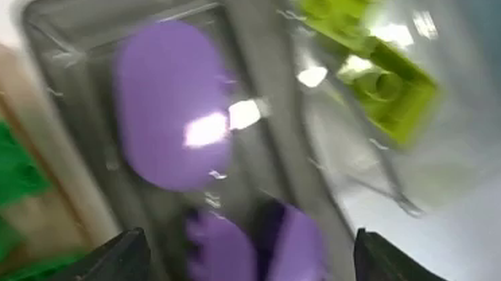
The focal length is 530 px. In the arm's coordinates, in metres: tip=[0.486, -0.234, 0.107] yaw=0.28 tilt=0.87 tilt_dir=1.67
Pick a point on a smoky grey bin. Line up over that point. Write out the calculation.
Smoky grey bin: at (68, 42)
Spot straight below the gripper: (224, 221)
Offset right in the image ≈ -0.053 m
Offset up in the image ≈ 0.062 m
Image right, in the arm's axes = (cos(yaw), sin(yaw)) = (cos(0.28), sin(0.28)) = (0.961, 0.276)
Image up, in the arm's axes = (-sin(yaw), cos(yaw)) = (-0.276, 0.961)
Move = offset right × image right + offset up × image up = -0.053 × (0.961, 0.276) + 0.062 × (-0.276, 0.961) = (-0.068, 0.045) m
Target = tip + move = (0.486, -0.234) + (-0.068, 0.045) = (0.418, -0.189) m
Length of the move = √((-0.068)² + 0.045²) = 0.082 m
Lined up already (within 0.02 m)? 0.082 ≥ 0.02, so no
